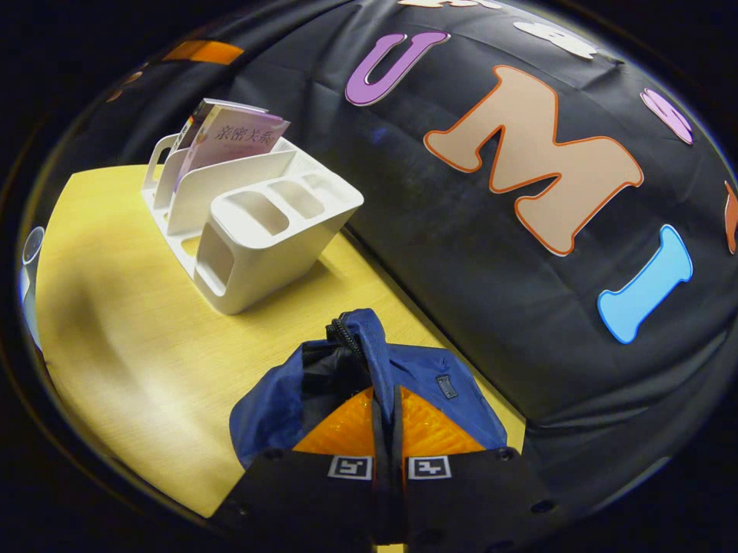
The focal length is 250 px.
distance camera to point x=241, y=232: 0.237 m
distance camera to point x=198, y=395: 0.195 m
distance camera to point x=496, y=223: 0.416 m
